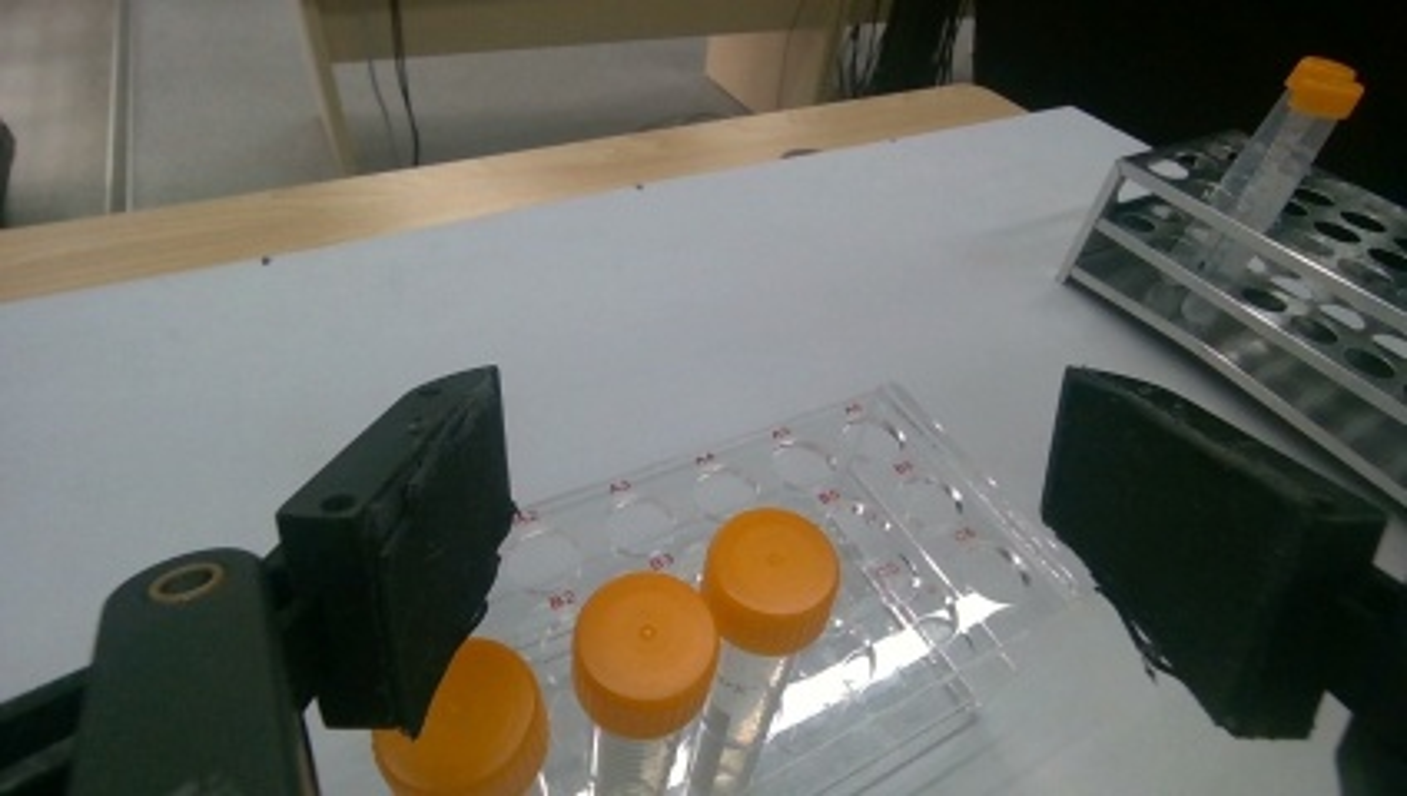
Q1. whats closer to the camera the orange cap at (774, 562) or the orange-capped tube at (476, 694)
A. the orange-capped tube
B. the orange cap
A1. A

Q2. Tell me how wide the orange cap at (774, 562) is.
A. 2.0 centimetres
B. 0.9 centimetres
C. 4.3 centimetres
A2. A

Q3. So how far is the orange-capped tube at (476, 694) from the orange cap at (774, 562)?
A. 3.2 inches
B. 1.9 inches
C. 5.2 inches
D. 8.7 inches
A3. B

